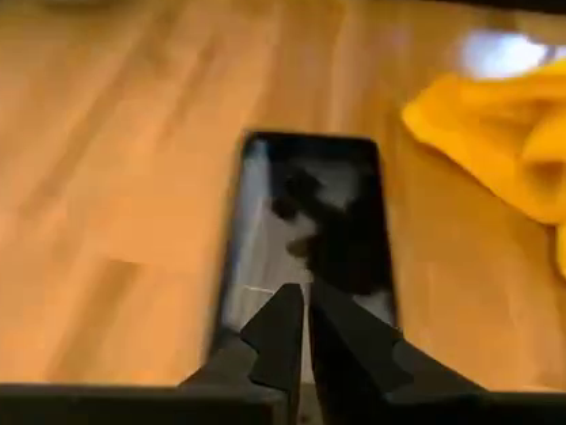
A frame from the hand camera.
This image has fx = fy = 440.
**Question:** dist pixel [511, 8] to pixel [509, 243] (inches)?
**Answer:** Approximately 8.6 in.

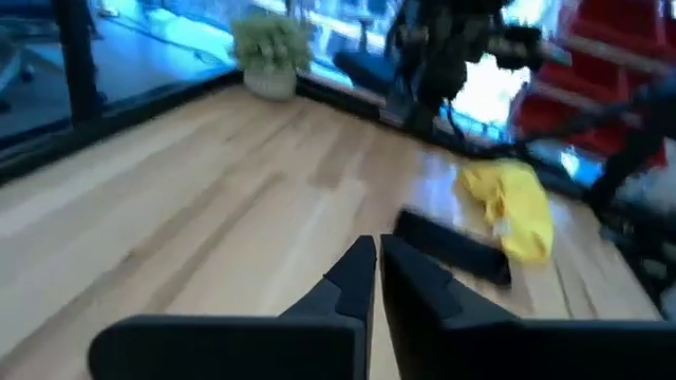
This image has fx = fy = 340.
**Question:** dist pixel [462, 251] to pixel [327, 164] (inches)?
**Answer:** Approximately 8.8 in.

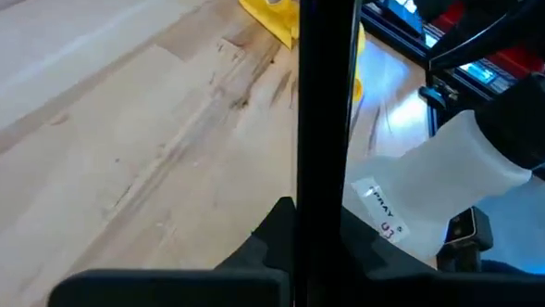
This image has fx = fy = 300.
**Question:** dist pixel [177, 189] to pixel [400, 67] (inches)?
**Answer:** Approximately 24.3 in.

